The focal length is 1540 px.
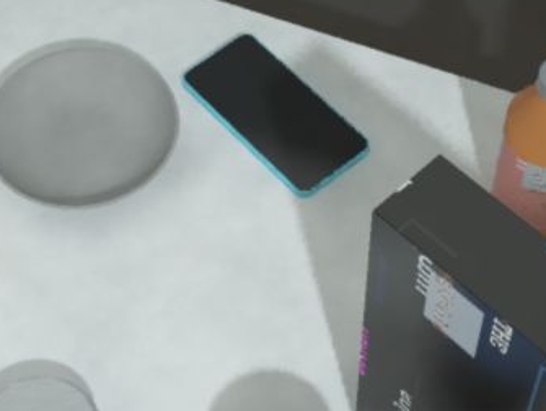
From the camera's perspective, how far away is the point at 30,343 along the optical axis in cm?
108.7

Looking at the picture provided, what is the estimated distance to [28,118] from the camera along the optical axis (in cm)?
118.3

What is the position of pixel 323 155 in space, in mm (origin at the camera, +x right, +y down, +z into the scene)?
(38, -37, 1161)

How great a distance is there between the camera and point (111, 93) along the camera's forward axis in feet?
3.920

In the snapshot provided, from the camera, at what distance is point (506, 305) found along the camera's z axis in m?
0.786

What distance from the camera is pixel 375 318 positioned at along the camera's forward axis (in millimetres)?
906

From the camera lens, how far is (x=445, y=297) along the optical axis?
816 millimetres

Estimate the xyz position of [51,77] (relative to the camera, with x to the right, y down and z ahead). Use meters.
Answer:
(-0.173, -0.100, 1.192)

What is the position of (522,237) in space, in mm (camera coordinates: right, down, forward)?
(130, 17, 808)

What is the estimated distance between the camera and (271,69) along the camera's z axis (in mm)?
1205

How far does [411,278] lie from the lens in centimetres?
83.3

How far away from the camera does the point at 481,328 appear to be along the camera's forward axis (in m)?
0.807
